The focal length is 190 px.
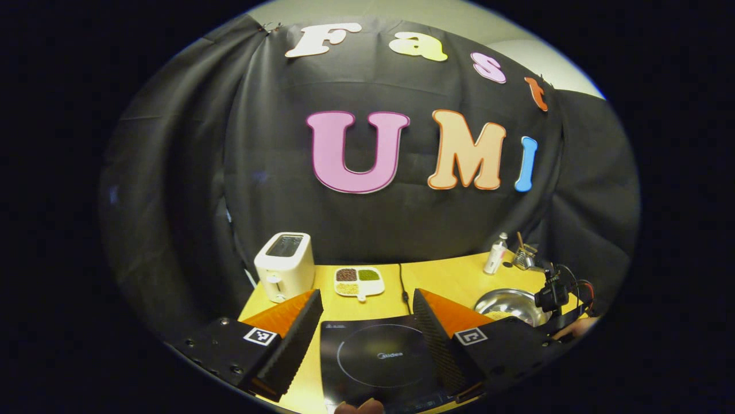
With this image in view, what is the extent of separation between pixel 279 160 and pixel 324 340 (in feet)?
1.895

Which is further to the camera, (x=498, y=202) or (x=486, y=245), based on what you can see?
(x=486, y=245)

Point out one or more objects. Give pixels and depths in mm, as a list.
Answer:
- white toaster (285, 266): 374 mm

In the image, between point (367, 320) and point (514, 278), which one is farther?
point (514, 278)

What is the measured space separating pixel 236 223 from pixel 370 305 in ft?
1.892

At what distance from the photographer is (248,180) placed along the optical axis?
1.725 feet

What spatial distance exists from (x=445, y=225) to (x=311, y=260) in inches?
19.76

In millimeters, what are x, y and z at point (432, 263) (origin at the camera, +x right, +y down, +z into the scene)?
(257, 243, 677)

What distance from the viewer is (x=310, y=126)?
1.614 feet

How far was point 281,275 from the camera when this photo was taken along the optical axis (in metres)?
0.371

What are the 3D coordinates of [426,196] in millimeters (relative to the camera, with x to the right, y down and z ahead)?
(197, -51, 598)

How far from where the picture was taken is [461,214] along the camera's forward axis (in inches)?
25.15

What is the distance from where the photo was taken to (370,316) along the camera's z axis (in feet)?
1.339

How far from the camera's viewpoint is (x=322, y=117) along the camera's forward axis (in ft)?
1.580

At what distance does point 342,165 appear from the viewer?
1.779 feet

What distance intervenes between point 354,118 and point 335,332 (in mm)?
640

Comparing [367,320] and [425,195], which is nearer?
[367,320]

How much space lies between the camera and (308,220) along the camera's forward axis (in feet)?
1.960
